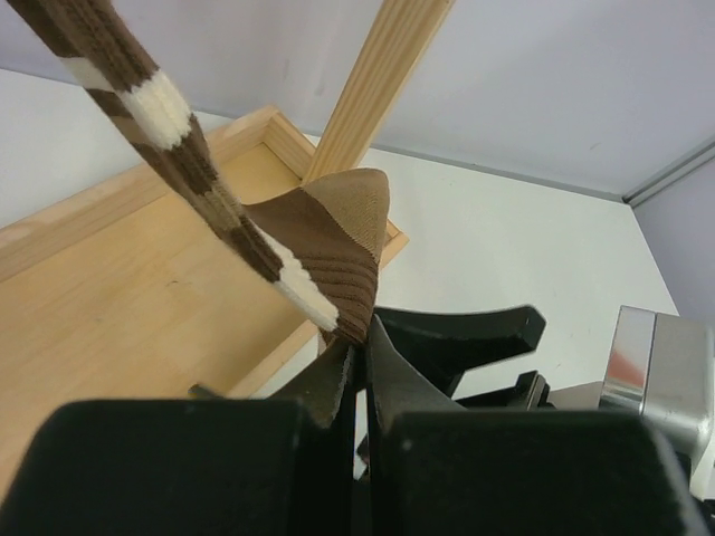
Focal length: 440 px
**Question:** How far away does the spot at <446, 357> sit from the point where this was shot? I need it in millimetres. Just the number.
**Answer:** 199

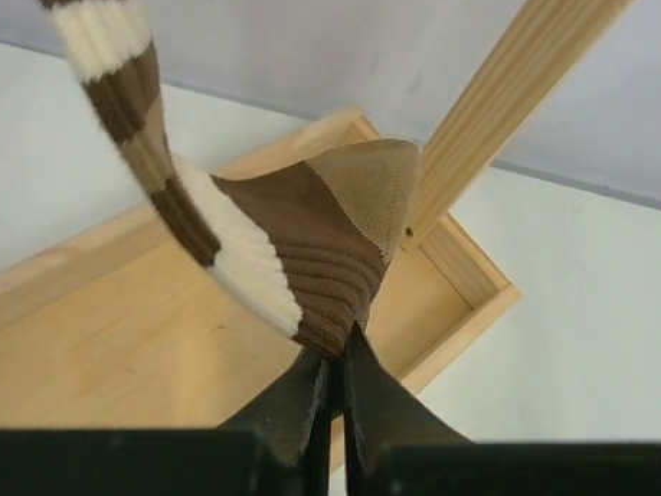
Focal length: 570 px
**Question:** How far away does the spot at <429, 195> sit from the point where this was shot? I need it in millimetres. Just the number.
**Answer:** 475

